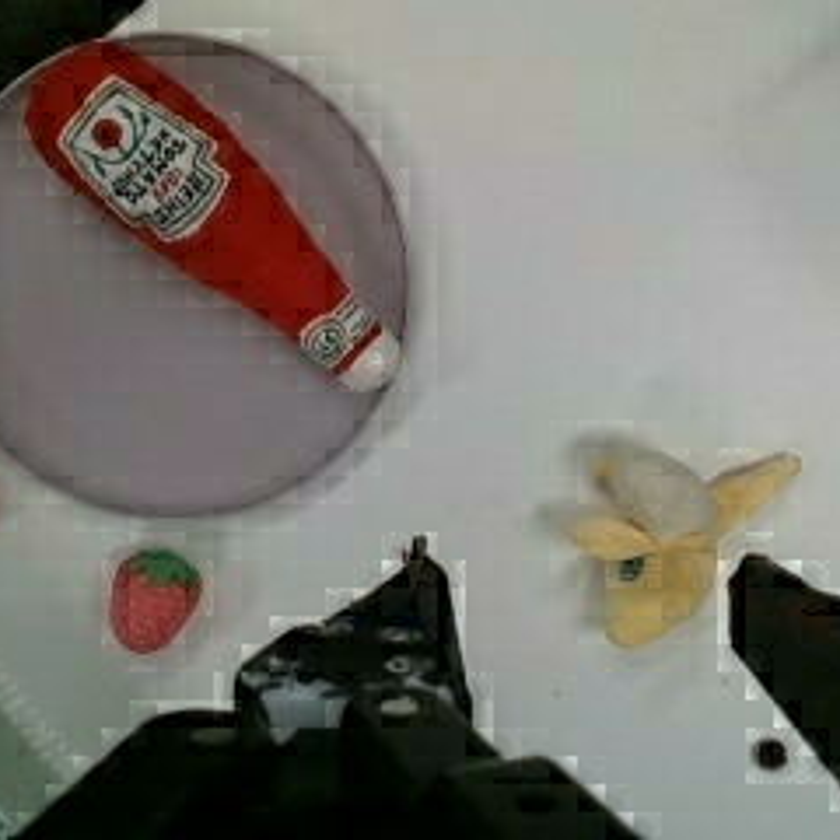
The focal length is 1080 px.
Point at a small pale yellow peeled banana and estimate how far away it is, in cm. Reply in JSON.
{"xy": [663, 533], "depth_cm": 56.8}
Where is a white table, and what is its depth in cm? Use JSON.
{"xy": [743, 211], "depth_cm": 59.4}
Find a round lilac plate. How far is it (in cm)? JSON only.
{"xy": [64, 383], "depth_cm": 58.2}
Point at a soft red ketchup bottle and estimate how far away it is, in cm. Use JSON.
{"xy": [204, 201], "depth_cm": 52.5}
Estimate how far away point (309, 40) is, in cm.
58.6
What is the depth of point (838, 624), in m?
0.144
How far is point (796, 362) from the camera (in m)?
0.596
